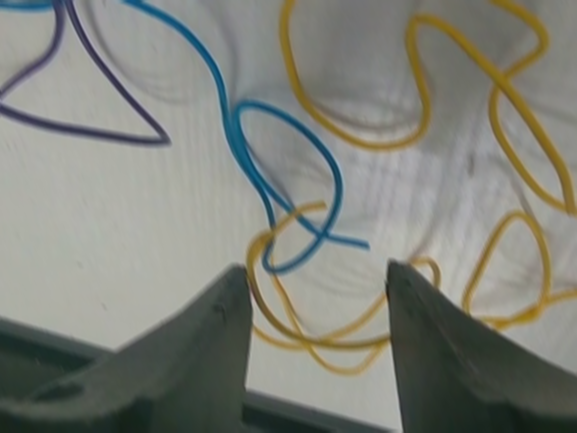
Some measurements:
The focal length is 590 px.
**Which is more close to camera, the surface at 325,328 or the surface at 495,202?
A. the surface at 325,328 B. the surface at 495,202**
B

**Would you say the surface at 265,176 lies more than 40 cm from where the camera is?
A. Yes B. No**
B

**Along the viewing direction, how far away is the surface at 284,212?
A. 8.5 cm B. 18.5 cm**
B

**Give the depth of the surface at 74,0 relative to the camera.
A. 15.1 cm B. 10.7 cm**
A

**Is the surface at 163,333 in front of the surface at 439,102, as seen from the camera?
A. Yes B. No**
A

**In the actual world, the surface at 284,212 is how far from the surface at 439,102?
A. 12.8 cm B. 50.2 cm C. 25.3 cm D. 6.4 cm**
D

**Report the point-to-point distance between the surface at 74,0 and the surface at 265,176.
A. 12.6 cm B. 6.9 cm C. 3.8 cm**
B

